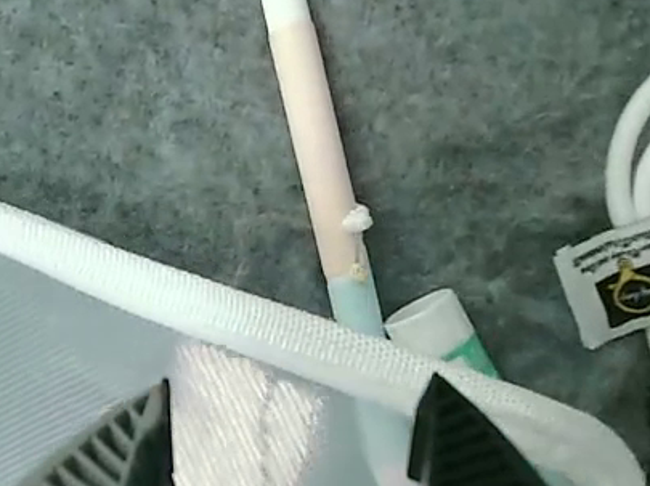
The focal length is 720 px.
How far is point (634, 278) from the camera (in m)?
0.194
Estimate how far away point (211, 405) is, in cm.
18.1
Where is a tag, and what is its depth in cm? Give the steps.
Position in the image: (621, 278)
Edge pixels: (605, 231), (640, 330)
Size in the image = √((640 − 605)² + (330 − 231)²) = 105 px
Physical size ≈ 2.8 cm
Distance = focal length × physical size ÷ size in the image = 720 × 2.8 ÷ 105 = 19.2 cm
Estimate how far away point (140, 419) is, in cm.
10.8
